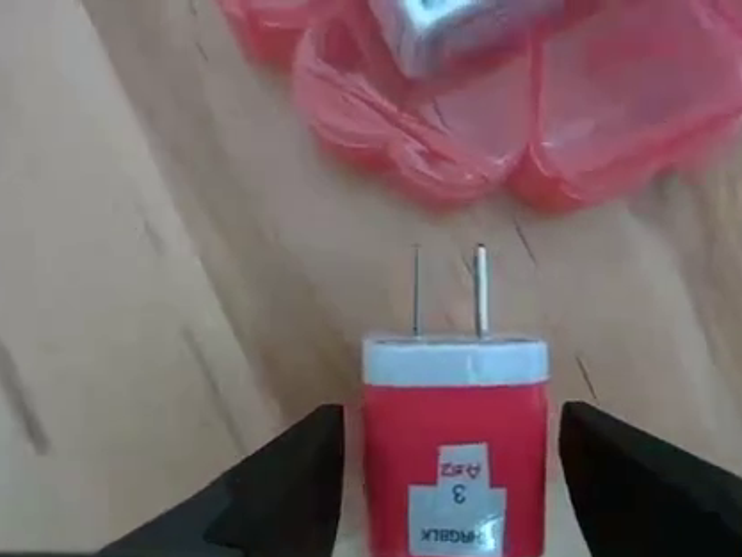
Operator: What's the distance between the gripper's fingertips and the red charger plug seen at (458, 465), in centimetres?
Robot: Around 1.6 cm to the red charger plug seen at (458, 465).
